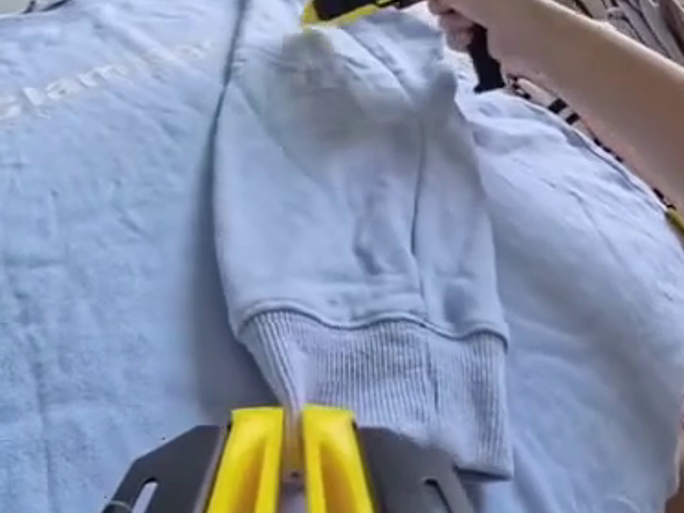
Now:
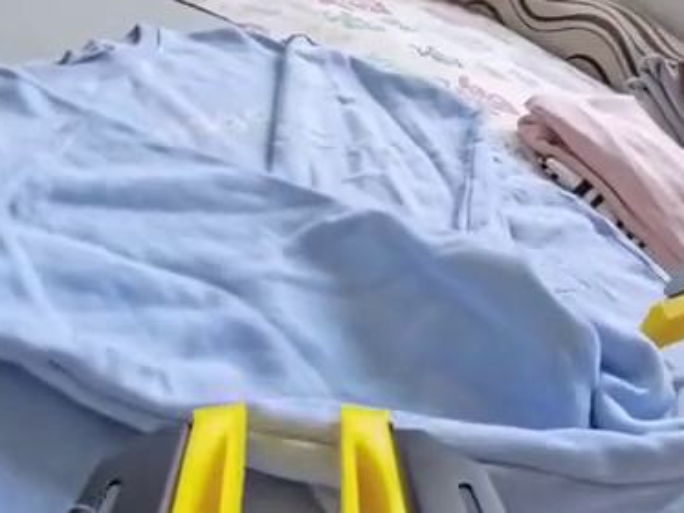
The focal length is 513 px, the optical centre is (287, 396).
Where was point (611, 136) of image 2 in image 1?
hidden
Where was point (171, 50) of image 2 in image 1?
out of view
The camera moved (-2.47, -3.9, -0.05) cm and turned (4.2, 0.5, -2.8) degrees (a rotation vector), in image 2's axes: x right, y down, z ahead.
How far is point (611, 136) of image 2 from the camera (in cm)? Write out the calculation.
In image 1: hidden, so can't triangulate
Depth ≈ 52.5 cm
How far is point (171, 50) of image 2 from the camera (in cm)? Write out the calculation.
In image 1: out of view, so can't triangulate
Depth ≈ 48.5 cm
